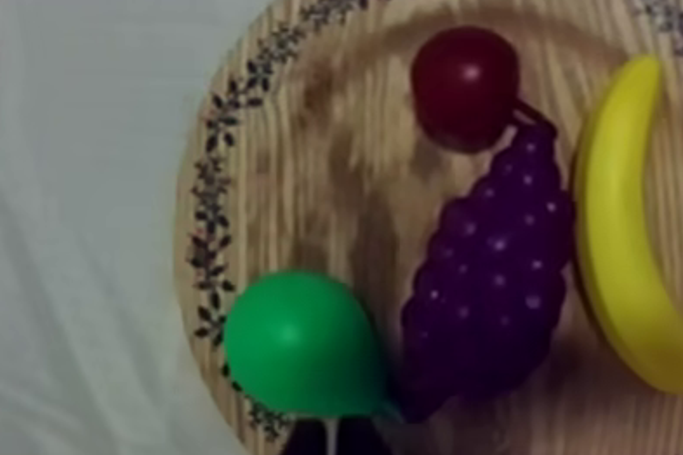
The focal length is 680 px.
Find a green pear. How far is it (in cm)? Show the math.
Position in the image: (305, 344)
Edges: (223, 350), (377, 339)
Size in the image = √((377 - 223)² + (350 - 339)²) = 154 px
Real size ≈ 7.1 cm
Depth = focal length · real size / size in the image = 680 · 7.1 / 154 = 31.4 cm
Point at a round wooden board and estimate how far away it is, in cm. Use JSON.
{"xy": [305, 158], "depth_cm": 34.7}
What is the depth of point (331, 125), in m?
0.34
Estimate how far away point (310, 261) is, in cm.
35.0
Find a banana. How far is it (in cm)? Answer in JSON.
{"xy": [643, 230], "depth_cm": 25.8}
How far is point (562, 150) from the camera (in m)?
0.30
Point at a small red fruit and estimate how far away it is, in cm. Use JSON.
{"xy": [464, 87], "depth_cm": 27.2}
